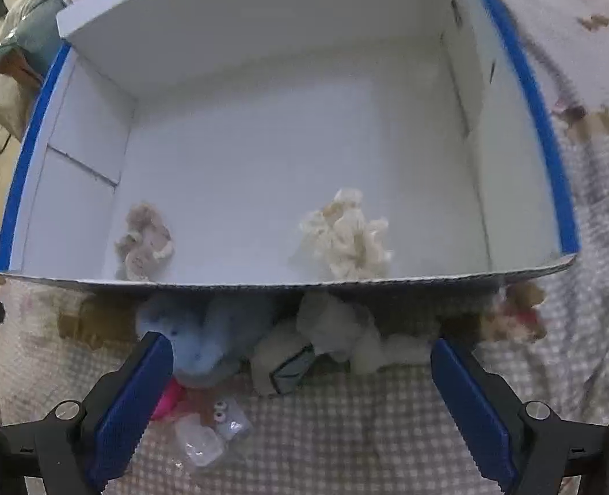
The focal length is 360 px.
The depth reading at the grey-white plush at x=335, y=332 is 165 millimeters.
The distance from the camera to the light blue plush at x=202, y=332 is 166 millimeters.
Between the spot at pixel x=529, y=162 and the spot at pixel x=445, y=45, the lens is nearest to the spot at pixel x=529, y=162.
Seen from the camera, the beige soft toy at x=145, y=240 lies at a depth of 277 millimeters.
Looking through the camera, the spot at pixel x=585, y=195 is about 204 millimeters away.
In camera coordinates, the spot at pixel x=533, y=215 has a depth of 127 millimeters.
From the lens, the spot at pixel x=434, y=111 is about 241 millimeters away.
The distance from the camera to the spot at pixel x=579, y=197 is 207 millimeters.
